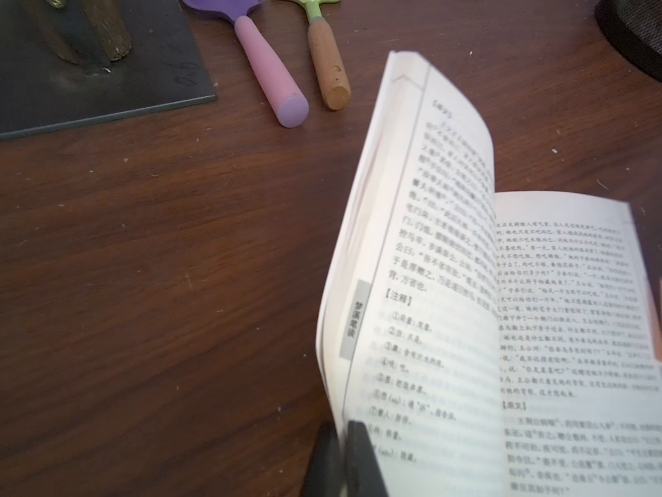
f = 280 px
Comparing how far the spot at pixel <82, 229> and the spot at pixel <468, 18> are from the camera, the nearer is the spot at pixel <82, 229>.
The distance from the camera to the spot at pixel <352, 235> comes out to 0.110 m.
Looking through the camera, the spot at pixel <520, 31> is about 0.318 m away.
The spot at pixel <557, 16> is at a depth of 0.340 m.
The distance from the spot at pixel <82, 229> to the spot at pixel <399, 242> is 0.193 m.
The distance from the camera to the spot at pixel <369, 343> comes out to 0.099 m.
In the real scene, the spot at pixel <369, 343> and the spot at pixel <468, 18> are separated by 0.377 m, point to point.
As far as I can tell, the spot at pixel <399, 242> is 0.112 m from the camera.
